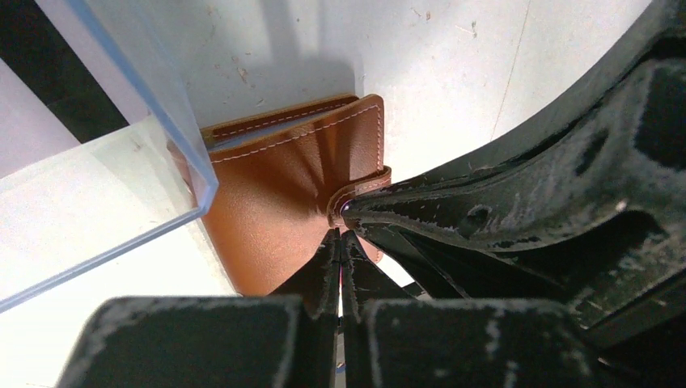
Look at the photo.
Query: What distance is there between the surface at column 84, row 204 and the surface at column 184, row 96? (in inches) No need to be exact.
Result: Approx. 2 inches
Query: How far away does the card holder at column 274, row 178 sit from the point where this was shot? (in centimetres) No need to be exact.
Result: Approx. 13 centimetres
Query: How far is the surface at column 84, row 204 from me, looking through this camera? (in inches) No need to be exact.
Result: Approx. 5 inches
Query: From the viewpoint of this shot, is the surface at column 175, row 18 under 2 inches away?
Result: No
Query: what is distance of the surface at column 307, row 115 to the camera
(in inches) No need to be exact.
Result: Approx. 5 inches
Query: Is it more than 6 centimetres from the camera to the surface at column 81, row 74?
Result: Yes
